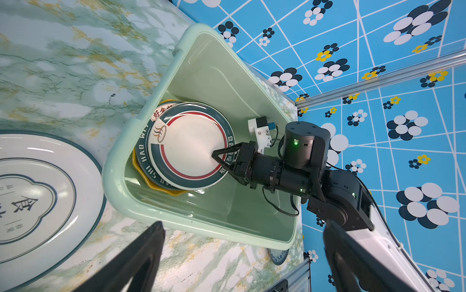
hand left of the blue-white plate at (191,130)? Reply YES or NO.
NO

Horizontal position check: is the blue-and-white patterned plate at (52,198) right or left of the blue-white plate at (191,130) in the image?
left

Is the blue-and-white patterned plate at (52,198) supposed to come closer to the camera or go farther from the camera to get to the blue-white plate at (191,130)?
farther

